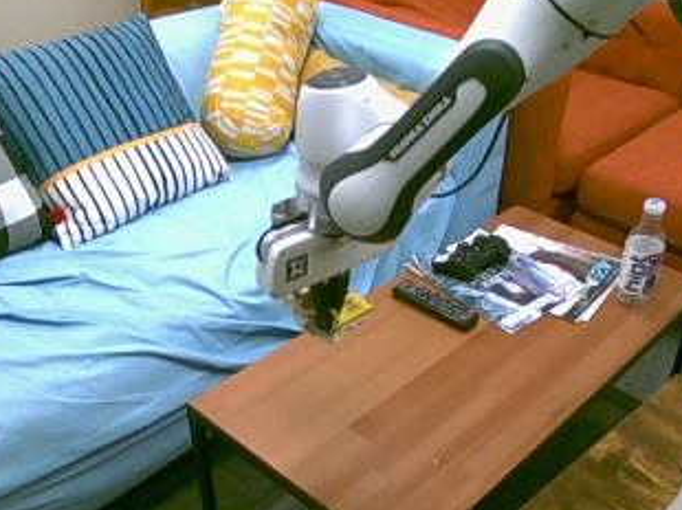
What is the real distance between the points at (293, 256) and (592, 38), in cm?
41.5
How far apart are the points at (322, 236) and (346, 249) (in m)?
0.05
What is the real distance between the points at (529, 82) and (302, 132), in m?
0.27
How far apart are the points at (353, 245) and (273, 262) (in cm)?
11.8
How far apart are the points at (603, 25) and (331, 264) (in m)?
0.44
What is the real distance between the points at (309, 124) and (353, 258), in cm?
20.5
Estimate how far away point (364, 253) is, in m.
1.09
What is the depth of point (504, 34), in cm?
76.6
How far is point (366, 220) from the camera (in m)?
0.86
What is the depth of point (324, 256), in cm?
104.8
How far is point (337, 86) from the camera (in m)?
0.92
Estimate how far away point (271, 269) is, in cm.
100.4
